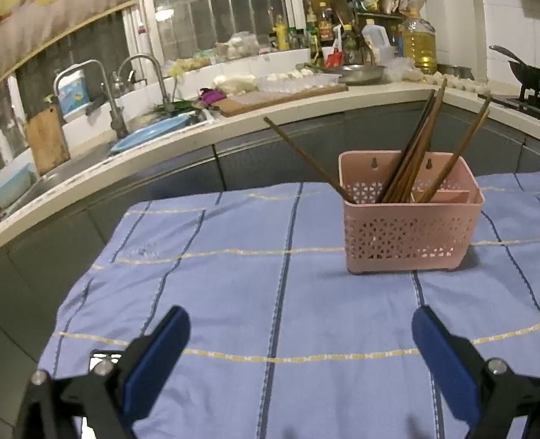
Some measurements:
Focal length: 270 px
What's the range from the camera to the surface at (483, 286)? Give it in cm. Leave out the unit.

25.0

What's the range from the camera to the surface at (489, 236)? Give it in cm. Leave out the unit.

31.2

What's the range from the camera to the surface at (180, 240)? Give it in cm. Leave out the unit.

43.0

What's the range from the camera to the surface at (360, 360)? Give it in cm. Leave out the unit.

22.8

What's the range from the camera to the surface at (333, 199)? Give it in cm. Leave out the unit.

45.8

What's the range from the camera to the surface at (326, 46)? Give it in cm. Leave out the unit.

107.2

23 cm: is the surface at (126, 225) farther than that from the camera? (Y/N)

Y

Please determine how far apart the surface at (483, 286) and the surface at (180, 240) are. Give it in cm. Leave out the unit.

44.6

